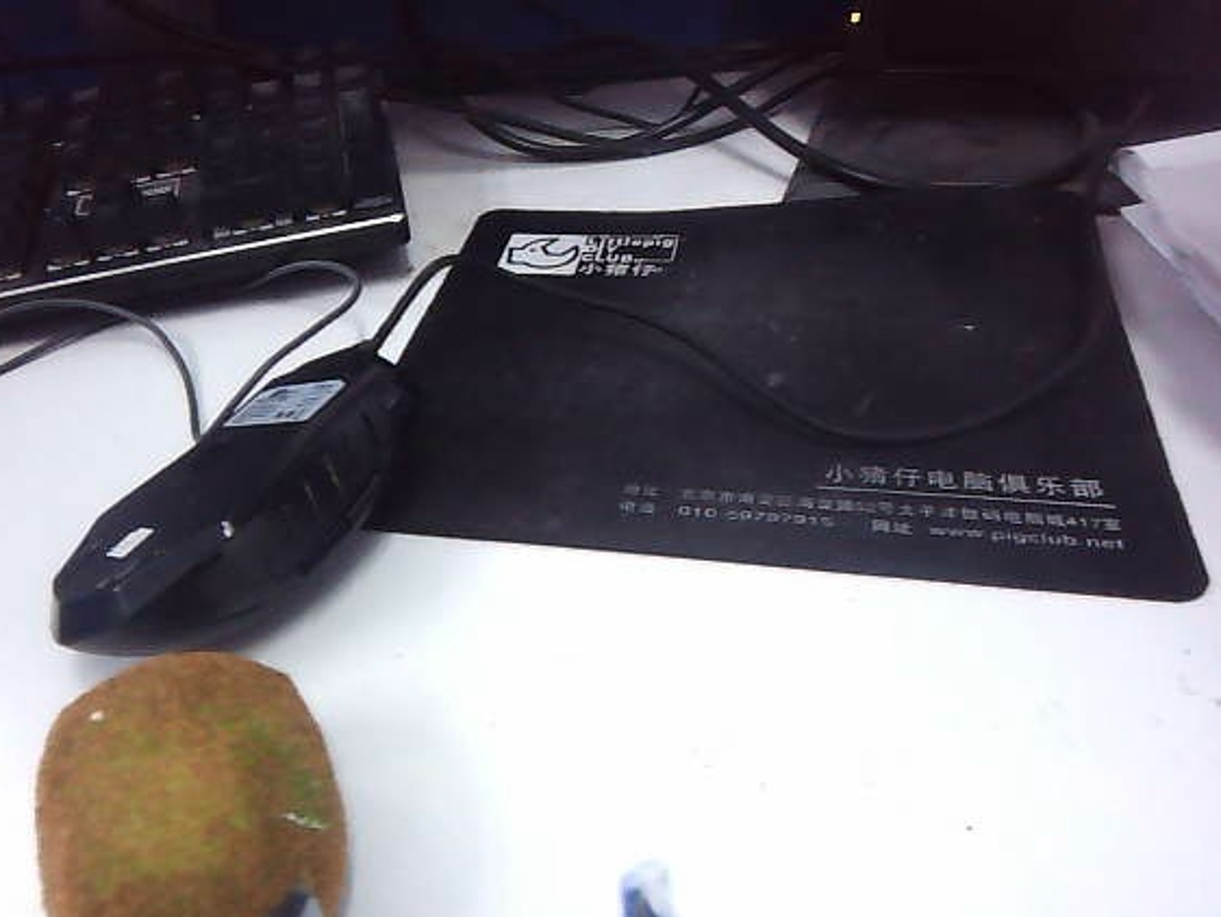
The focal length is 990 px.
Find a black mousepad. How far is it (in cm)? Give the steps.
Position in the image: (811, 390)
Endpoints: (411, 334), (1145, 400)
Size in pixels = √((1145 − 411)² + (400 − 334)²) = 737 px
Physical size ≈ 24.8 cm
Depth = focal length × physical size ÷ size in pixels = 990 × 24.8 ÷ 737 = 33.3 cm
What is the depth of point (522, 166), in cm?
47.7
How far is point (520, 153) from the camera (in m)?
0.488
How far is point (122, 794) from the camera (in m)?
0.175
